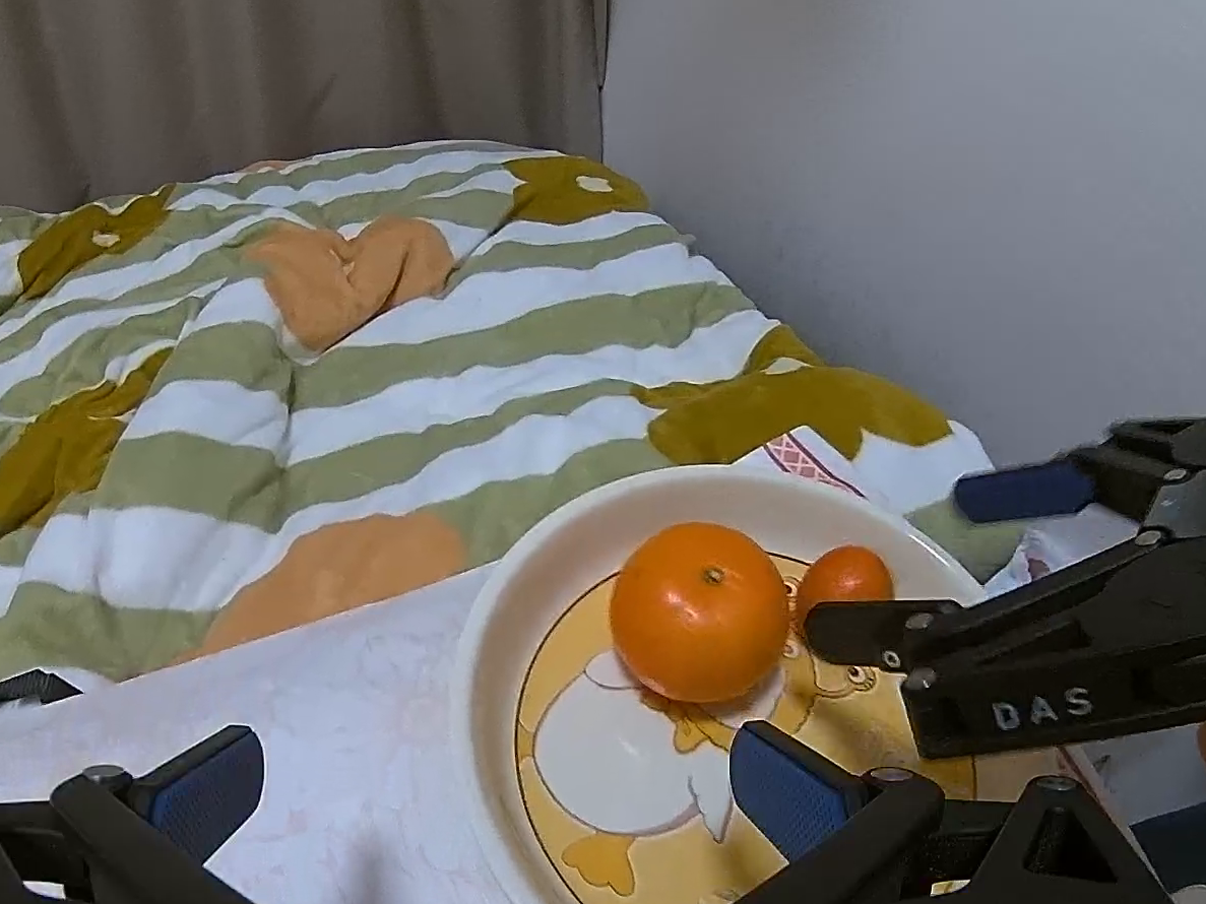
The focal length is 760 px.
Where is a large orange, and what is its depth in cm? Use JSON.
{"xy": [697, 602], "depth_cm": 22.0}
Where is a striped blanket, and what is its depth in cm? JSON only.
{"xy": [110, 442], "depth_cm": 55.5}
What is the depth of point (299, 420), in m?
0.644
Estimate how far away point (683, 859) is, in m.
0.210
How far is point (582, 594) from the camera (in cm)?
26.5
